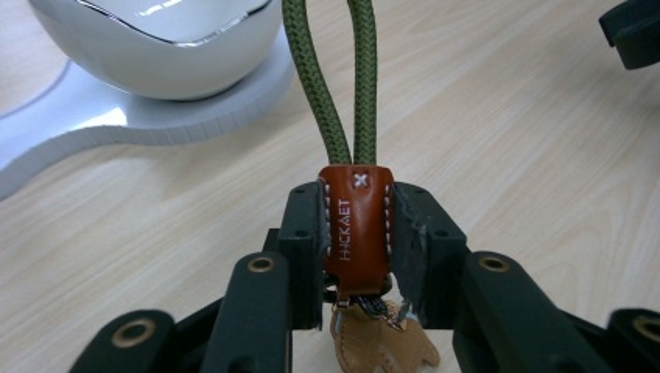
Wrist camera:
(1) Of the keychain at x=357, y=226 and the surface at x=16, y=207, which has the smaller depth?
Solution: The keychain at x=357, y=226 is the nearer one.
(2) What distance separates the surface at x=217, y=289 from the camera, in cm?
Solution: 16.6 cm, roughly.
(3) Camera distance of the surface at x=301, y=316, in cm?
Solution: The camera is 7.5 cm from the surface at x=301, y=316.
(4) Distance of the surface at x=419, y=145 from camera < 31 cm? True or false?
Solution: true
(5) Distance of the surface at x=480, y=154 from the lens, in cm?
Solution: Around 21.5 cm.
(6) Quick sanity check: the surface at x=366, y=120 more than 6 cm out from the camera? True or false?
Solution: true
